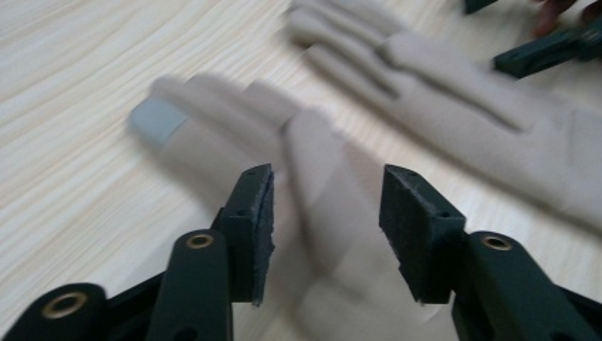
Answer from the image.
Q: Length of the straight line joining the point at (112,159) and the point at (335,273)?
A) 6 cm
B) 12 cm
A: B) 12 cm
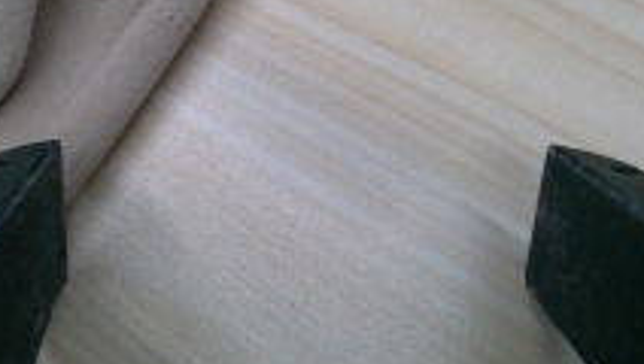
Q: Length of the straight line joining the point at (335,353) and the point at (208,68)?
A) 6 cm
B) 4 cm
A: A) 6 cm
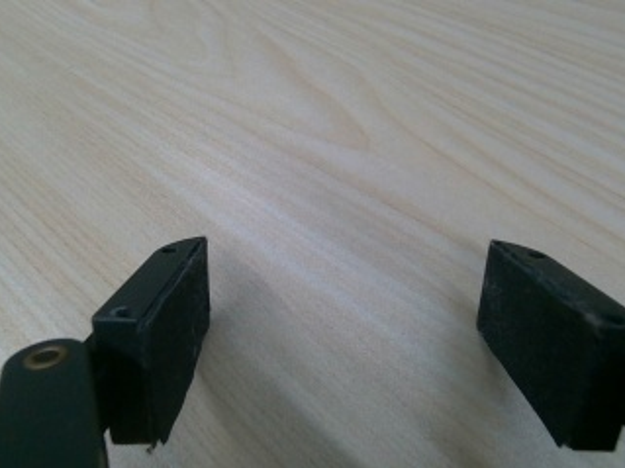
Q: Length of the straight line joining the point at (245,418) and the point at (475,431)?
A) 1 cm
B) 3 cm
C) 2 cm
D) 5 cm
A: D) 5 cm
